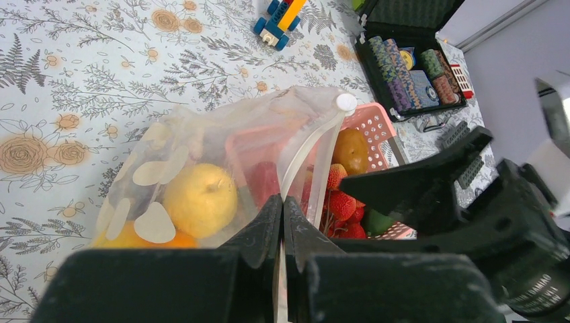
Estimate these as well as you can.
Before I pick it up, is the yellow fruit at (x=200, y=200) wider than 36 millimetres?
Yes.
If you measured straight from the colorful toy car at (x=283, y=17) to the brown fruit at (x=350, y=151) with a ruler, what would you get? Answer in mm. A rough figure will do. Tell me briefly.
Just about 242 millimetres.
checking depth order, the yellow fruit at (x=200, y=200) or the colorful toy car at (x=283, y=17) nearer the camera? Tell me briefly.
The yellow fruit sits closer.
